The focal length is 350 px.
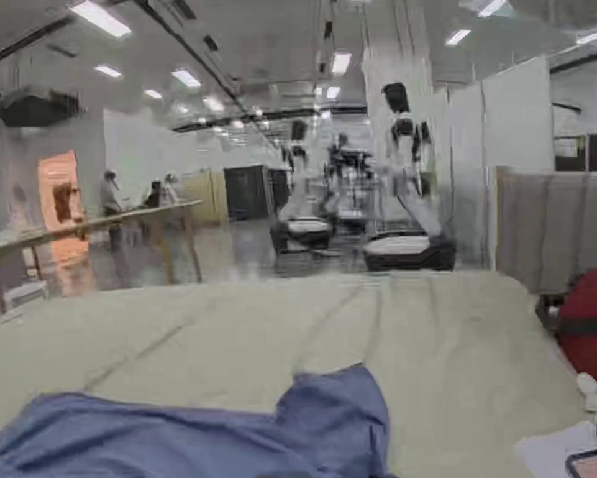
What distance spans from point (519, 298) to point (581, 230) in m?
0.261

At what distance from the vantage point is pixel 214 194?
311.48 inches

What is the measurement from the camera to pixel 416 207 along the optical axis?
263.1 centimetres

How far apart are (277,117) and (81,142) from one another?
4257 mm

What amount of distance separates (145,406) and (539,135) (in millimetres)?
2921

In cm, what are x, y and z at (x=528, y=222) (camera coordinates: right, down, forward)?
(67.0, -8.4, 90.4)

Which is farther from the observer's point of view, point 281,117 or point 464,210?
point 281,117

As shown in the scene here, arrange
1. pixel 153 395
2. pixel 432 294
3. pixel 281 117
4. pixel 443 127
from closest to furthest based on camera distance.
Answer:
pixel 153 395, pixel 432 294, pixel 443 127, pixel 281 117

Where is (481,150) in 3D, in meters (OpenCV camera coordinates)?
(1.782, -0.961, 3.196)

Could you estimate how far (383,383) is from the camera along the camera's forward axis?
1.668ft

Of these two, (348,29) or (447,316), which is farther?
(348,29)

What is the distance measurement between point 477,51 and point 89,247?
30.886ft

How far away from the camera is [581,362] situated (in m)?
0.460

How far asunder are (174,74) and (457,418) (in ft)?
27.738

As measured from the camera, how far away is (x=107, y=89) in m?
6.922

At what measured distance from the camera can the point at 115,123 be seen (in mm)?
6785

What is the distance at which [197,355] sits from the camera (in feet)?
2.150

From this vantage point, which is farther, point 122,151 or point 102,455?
point 122,151

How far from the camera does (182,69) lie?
23.712ft

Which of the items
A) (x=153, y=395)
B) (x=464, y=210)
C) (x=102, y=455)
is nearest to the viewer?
(x=102, y=455)

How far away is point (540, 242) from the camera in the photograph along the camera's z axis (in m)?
0.835

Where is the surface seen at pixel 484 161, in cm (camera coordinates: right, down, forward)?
(179.3, -84.1, 315.9)

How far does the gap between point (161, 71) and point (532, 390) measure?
8.563 metres
